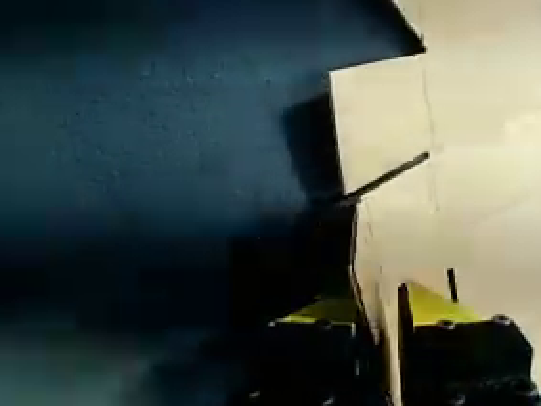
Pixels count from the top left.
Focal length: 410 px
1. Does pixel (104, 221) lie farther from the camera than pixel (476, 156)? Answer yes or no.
no
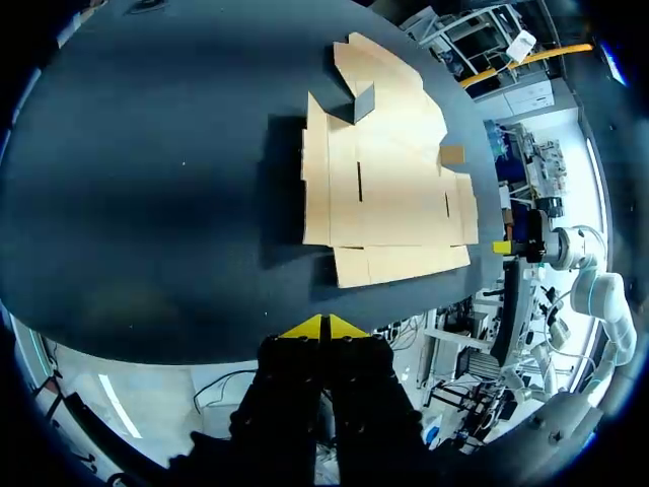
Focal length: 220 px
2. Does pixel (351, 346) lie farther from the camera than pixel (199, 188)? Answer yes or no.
no
